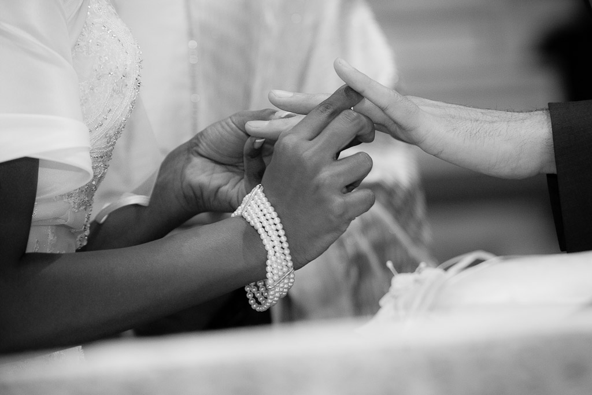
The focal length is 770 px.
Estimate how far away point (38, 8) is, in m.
0.520
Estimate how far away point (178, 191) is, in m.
0.697
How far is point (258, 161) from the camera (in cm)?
64.3
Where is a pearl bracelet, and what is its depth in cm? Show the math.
Location: (274, 250)
Endpoints: (259, 184), (274, 303)
Apparent span = sqrt((274 - 259)**2 + (303 - 184)**2) = 120 px
Real span ~ 9.0 cm
Distance from the camera = focal length * real span / apparent span = 770 * 9.0 / 120 = 57.8 cm
